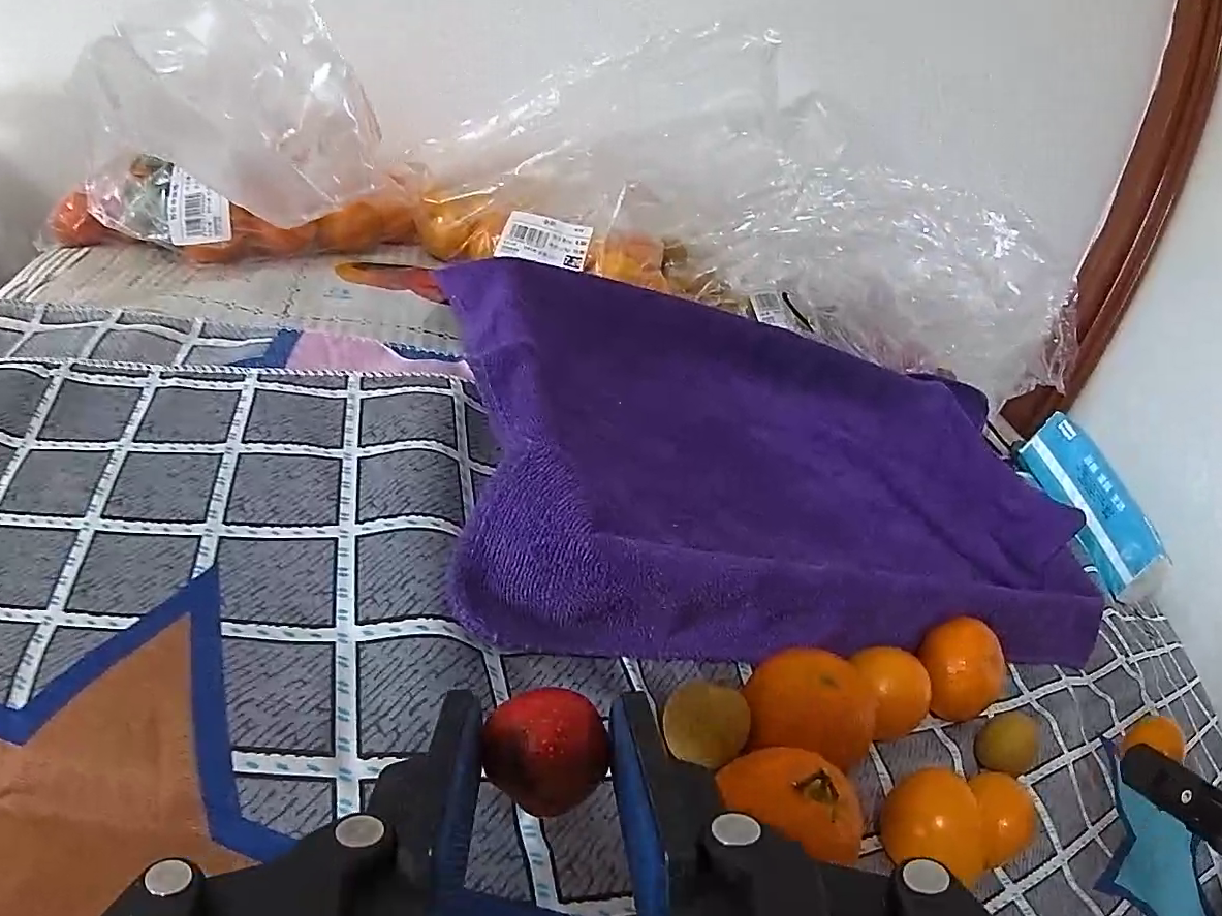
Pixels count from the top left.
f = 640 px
- Assess: is the red fruit seen at column 547, row 749 too wide for a finger spread of 57 millimeters? Return JSON.
- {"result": false}
- The red fruit seen at column 547, row 749: which way does the purple towel seen at column 742, row 463 have to move to get there, right or left? Return JSON.
- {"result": "left"}
- relative to the red fruit seen at column 547, row 749, is the purple towel seen at column 742, row 463 down or up in the photo
Return JSON.
- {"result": "up"}
